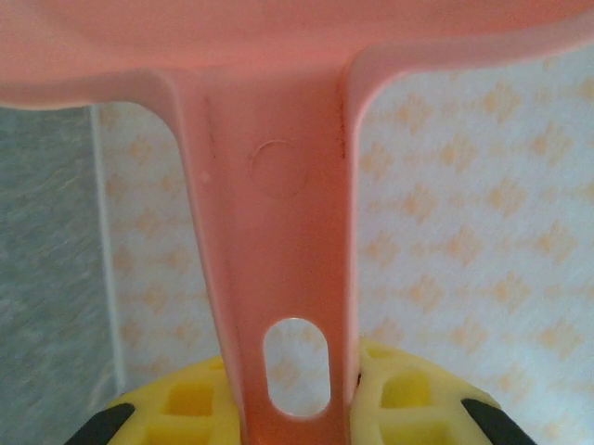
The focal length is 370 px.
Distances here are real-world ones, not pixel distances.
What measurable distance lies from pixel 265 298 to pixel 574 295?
0.62 metres

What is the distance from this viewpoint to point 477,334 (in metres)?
0.56

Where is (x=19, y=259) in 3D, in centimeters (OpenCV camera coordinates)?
(-36.2, 4.7, 47.9)

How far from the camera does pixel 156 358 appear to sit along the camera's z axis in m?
0.71

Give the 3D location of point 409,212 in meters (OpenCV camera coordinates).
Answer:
(0.185, -0.017, 0.575)

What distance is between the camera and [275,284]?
0.230ft

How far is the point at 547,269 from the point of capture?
1.731 feet

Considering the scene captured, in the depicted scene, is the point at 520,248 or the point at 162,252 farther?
the point at 162,252

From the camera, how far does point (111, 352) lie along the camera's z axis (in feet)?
2.07

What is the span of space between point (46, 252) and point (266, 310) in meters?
0.57

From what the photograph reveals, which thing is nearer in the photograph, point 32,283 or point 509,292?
point 32,283

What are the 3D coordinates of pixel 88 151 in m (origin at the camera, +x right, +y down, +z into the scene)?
(-0.341, -0.120, 0.606)

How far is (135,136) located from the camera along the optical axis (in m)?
0.69

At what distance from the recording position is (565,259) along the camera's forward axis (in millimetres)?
520

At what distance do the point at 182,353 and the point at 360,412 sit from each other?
2.309 feet

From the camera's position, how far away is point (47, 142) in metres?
0.53

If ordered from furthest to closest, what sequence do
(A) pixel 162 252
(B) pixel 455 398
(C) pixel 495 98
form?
(A) pixel 162 252 > (C) pixel 495 98 > (B) pixel 455 398

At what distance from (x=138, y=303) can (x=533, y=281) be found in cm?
68.3

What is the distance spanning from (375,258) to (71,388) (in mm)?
510

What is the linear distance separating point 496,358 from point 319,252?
2.007 feet

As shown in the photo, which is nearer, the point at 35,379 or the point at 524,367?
the point at 35,379

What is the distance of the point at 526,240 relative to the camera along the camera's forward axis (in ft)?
1.75

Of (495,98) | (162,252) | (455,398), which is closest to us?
(455,398)
